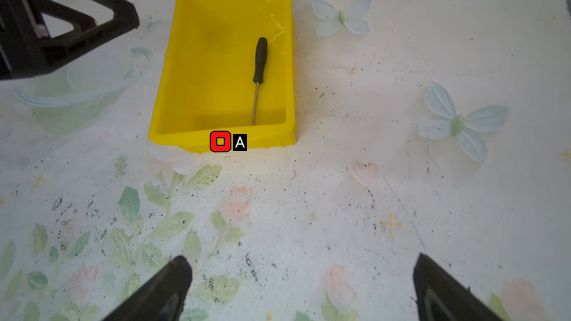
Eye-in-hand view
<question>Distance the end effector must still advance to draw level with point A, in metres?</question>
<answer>Along where the gripper points, the separation between its tips and point A is 0.167 m.</answer>
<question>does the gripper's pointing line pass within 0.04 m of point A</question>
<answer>no</answer>
